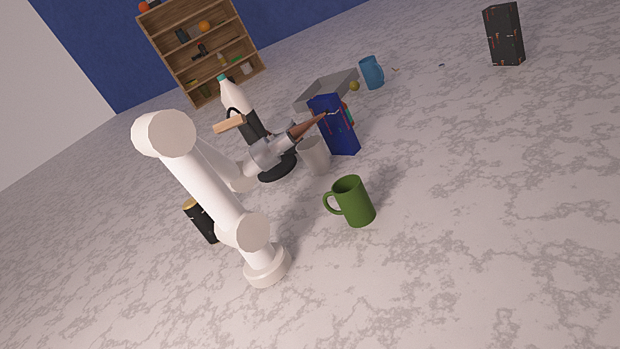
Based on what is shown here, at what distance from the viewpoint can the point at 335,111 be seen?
3.121 ft

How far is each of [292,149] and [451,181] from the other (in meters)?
0.583

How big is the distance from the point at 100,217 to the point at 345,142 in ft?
4.001

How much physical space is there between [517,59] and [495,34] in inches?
3.78

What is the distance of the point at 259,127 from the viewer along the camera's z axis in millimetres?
1329

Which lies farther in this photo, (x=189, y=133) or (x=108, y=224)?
(x=108, y=224)

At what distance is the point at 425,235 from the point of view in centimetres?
64.7

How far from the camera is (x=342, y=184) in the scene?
76.3cm

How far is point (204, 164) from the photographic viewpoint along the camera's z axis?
0.619m

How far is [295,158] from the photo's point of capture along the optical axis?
1140 millimetres

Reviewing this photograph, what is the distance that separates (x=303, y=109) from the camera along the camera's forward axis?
1521 mm

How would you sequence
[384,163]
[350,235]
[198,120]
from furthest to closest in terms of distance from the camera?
[198,120] > [384,163] > [350,235]

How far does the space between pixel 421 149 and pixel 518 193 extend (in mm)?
288

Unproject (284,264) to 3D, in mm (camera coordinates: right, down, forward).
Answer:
(-51, 182, 724)

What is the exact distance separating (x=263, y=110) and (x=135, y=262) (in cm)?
101.7

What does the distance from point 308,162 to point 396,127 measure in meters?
0.281

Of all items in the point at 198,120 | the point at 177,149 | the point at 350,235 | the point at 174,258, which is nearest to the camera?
the point at 177,149

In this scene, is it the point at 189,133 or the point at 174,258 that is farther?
the point at 174,258

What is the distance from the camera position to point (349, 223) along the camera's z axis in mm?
756

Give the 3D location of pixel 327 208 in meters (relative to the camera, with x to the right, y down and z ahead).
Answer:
(0.039, 0.073, 0.778)

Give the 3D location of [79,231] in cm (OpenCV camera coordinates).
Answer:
(-100.5, 24.9, 155.7)

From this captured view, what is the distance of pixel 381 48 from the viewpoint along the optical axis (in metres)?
1.805
